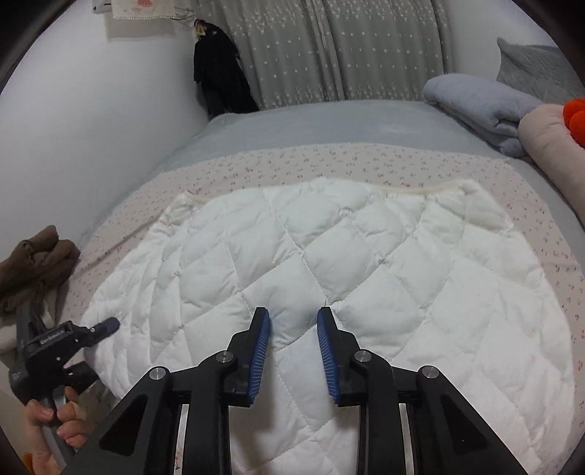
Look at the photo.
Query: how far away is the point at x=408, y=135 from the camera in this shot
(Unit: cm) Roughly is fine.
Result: Around 56 cm.
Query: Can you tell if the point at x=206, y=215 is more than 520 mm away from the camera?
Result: no
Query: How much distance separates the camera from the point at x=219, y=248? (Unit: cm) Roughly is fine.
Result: 18 cm.
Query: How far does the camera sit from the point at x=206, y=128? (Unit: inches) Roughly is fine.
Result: Roughly 47 in.
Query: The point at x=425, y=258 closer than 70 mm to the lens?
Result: no
